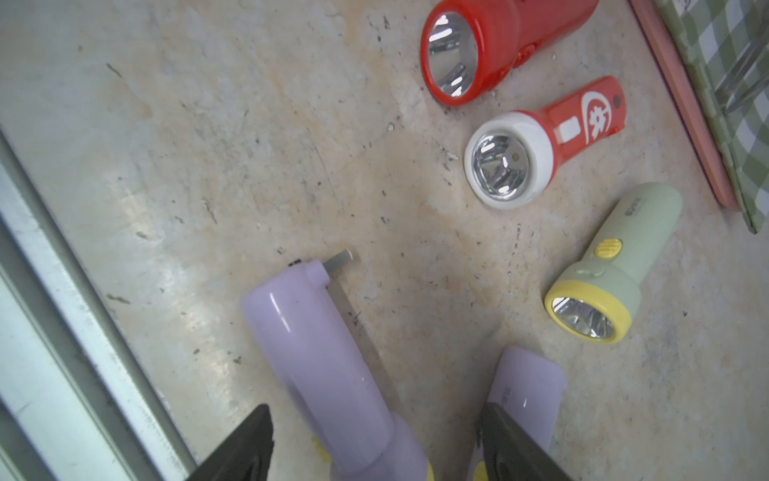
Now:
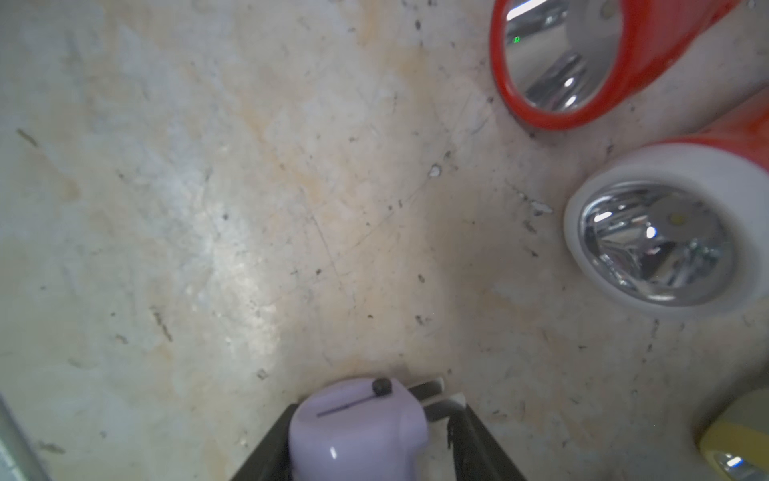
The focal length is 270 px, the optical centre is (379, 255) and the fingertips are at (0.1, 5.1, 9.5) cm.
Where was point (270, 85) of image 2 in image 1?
[288, 60]
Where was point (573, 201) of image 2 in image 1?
[468, 148]
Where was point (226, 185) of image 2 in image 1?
[258, 120]
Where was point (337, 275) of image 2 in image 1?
[331, 187]
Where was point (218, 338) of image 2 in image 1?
[251, 223]
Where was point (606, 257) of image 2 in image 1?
[486, 179]
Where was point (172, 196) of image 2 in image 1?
[220, 123]
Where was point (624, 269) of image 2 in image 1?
[491, 183]
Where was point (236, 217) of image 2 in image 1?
[264, 142]
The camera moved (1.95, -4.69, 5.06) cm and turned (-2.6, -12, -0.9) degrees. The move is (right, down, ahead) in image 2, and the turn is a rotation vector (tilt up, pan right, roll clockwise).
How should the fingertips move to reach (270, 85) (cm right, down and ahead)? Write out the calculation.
In image 1: (288, 60)
Lens distortion: small
With the camera's turn undone = (288, 60) rotated by (2.6, 12, 0.9) degrees = (349, 49)
Disparity in x = 349 − 270 = 79 px
Pixels from centre = 349 − 379 = -30 px
Depth = (focal length × move right − pixels from centre × move ahead) / disparity = (270 × 1.95 − (-30) × 5.06) / 79 = (526.5 − (-151.8)) / 79 = 678.3 / 79 = 8.6 cm
Right of the camera ≈ -3.5 cm
Down from the camera ≈ -5.1 cm
From the fingertips = (right, down, depth) − fingertips = (-3.5, -5.1, 8.6) − (0.1, 5.1, 9.5) = (-3.6, -10.2, -0.9) cm
Would closing now pinch that exact spot? no
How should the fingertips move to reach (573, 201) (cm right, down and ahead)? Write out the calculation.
In image 1: (468, 148)
Lens distortion: small, but non-square pixels can throw off triangulation
Estimated depth ≈ 8.8 cm
Right of the camera = (x − centre x) × depth / focal length = (573 − 379) × 8.8 / 270 = 6.3 cm
Down from the camera = (y − centre y) × depth / focal length = (201 − 255) × 8.8 / 270 = -1.8 cm
From the fingertips = (right, down, depth) − fingertips = (6.3, -1.8, 8.8) − (0.1, 5.1, 9.5) = (6.2, -6.9, -0.7) cm
Would closing now pinch that exact spot? no
